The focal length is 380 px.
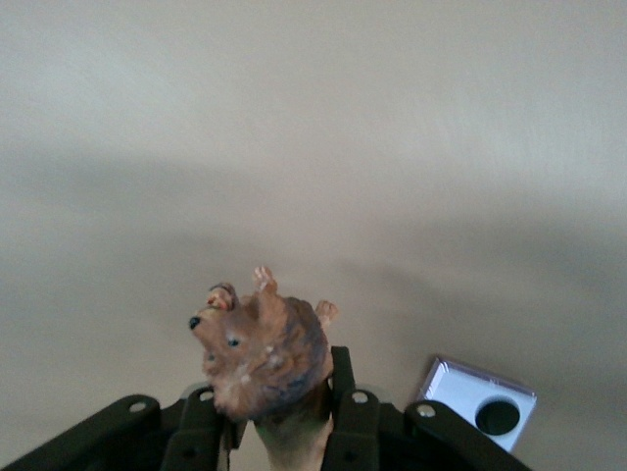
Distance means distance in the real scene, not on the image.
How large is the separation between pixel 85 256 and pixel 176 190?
0.082 meters

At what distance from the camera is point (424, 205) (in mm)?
252

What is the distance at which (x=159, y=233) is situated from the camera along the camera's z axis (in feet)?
0.850

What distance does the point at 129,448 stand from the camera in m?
0.101

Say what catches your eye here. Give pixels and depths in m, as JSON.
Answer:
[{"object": "lion statue", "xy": [264, 356], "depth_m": 0.096}]

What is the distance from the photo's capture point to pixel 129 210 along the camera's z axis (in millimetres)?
256

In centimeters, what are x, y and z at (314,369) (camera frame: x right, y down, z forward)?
(0.0, 3.5, 10.4)

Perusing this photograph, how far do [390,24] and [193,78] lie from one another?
127 millimetres

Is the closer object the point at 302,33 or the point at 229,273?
the point at 302,33

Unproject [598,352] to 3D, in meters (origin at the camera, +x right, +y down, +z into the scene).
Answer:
(0.201, 0.081, 0.269)

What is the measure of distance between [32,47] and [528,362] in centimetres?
39.3

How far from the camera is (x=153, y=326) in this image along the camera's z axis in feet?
0.893

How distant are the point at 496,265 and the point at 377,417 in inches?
7.30

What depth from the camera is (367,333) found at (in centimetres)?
27.0

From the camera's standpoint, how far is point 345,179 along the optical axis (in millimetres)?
249

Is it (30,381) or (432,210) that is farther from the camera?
(30,381)

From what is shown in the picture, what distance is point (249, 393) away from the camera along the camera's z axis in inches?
3.74

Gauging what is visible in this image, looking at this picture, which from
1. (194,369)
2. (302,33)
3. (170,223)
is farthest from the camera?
(194,369)
